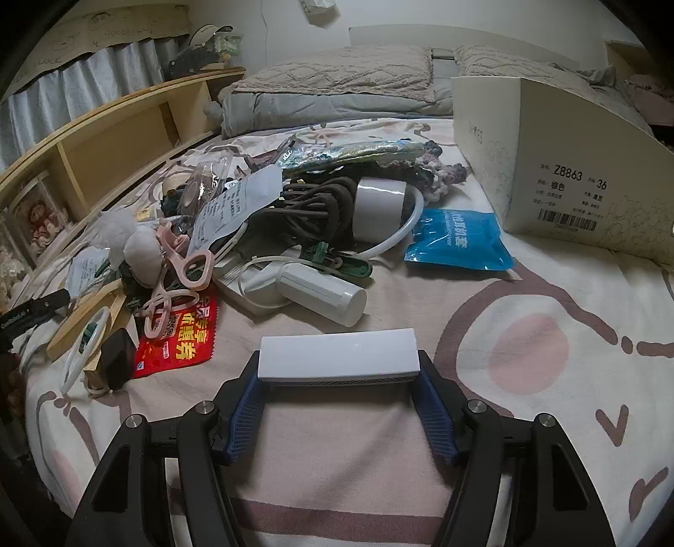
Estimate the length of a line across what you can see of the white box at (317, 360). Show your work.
Physical size ≈ 6.1 cm
Opposite edges: (257, 364), (418, 354)
Apparent size = √((418 - 257)² + (364 - 354)²) = 161 px
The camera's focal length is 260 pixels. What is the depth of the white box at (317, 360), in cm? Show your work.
Distance = focal length × physical size / apparent size = 260 × 6.1 / 161 = 9.9 cm
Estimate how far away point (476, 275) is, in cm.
14.1
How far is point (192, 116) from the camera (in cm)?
78.7
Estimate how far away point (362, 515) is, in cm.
6.9
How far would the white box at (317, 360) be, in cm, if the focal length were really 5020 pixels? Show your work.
Distance = focal length × physical size / apparent size = 5020 × 6.1 / 161 = 190.2 cm
